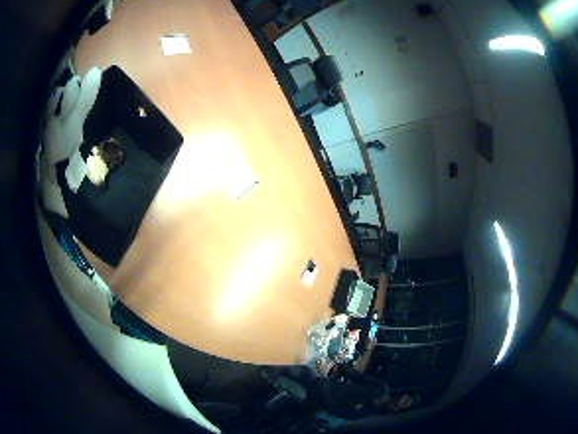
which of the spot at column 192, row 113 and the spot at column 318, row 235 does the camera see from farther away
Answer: The spot at column 318, row 235
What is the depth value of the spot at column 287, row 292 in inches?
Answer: Approximately 34.5 inches
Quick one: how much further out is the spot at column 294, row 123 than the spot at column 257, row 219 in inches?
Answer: Approximately 9.9 inches
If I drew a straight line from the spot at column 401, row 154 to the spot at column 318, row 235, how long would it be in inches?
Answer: Approximately 89.4 inches
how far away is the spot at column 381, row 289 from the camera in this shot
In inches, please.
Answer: Approximately 111.4 inches
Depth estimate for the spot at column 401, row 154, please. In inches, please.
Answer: Approximately 78.6 inches
